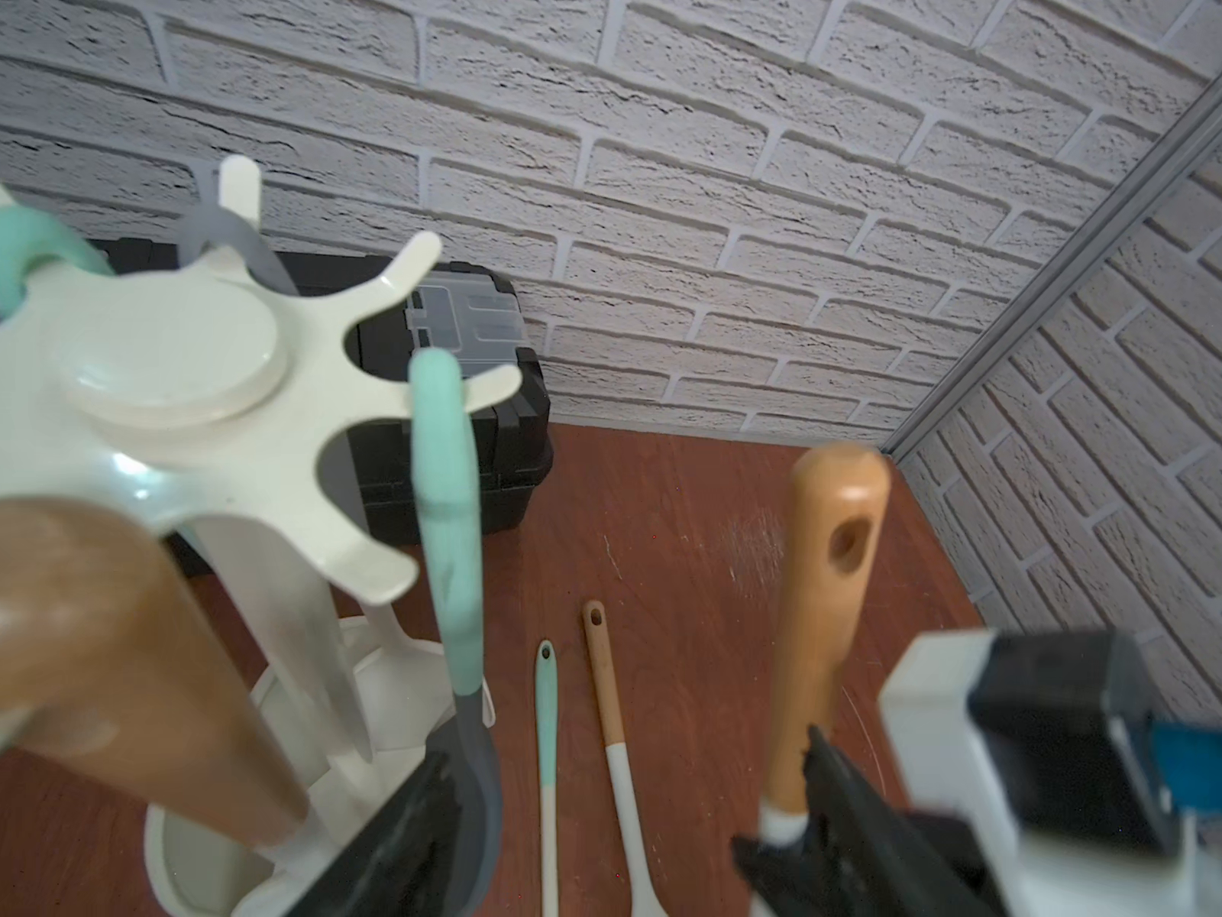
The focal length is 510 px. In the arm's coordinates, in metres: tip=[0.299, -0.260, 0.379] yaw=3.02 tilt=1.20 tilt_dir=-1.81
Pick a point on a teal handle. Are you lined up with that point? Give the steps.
Teal handle: pixel (430, 361)
Spot straight below the gripper: (474, 901)
Error right in the picture: about -0.049 m
Error up in the picture: about 0.045 m
Picture right, in the arm's axes = (cos(yaw), sin(yaw)) = (cos(3.02), sin(3.02)) = (-0.993, 0.121)
Picture up, in the arm's axes = (-sin(yaw), cos(yaw)) = (-0.121, -0.993)
Move = error right * picture right + error up * picture up = -0.049 * (-0.993, 0.121) + 0.045 * (-0.121, -0.993) = (0.043, -0.051) m
New position = tip + move = (0.299, -0.260) + (0.043, -0.051) = (0.342, -0.311) m
Length of the move = sqrt(0.043^2 + (-0.051)^2) = 0.067 m
Lined up (within 0.02 m)? 0.067 >= 0.02, so no
